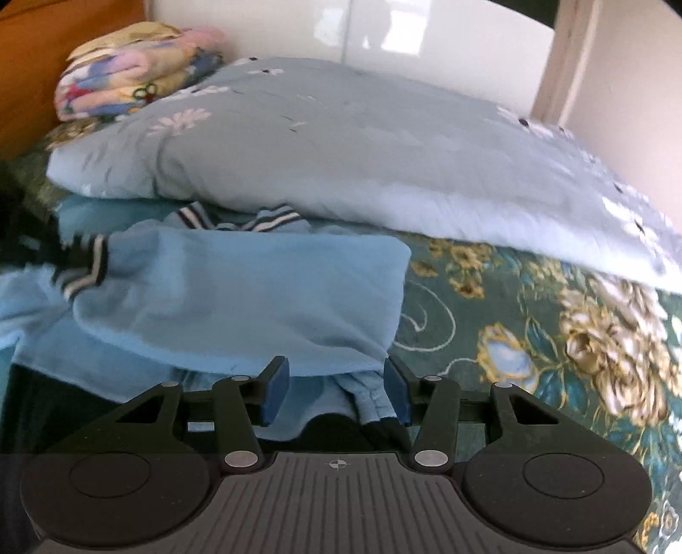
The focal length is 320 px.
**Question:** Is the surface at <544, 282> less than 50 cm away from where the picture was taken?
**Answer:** yes

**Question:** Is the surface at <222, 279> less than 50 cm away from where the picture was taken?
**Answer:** yes

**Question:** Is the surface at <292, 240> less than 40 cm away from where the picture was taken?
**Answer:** yes

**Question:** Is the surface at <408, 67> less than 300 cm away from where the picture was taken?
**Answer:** yes

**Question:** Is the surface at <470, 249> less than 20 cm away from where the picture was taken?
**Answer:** no

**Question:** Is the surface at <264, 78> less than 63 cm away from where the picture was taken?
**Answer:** no

